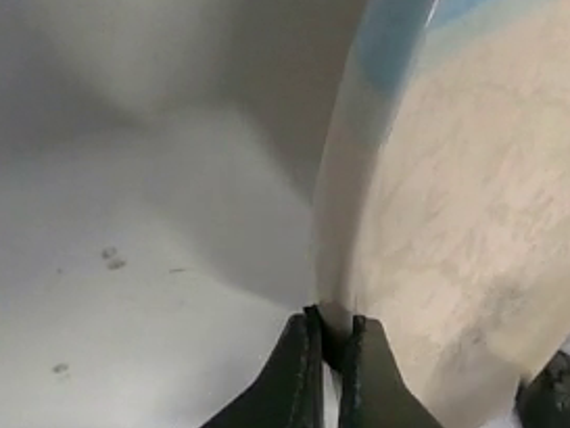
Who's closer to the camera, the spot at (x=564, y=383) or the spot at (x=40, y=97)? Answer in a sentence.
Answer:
Of the spot at (x=564, y=383) and the spot at (x=40, y=97), the lower depth value goes to the spot at (x=40, y=97).
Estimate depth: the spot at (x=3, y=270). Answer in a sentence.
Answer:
The z-distance from the camera to the spot at (x=3, y=270) is 19.1 cm.
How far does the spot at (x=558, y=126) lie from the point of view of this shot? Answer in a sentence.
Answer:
The distance from the camera to the spot at (x=558, y=126) comes out to 20.1 cm.
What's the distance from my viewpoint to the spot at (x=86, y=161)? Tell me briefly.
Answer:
The spot at (x=86, y=161) sits 18.1 cm from the camera.
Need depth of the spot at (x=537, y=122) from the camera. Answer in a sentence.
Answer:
The image puts the spot at (x=537, y=122) at a depth of 19.4 cm.
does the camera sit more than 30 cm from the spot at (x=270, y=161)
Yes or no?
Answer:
No
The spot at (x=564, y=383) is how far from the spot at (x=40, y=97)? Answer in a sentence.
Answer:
The real-world distance between the spot at (x=40, y=97) and the spot at (x=564, y=383) is approximately 29.8 cm.
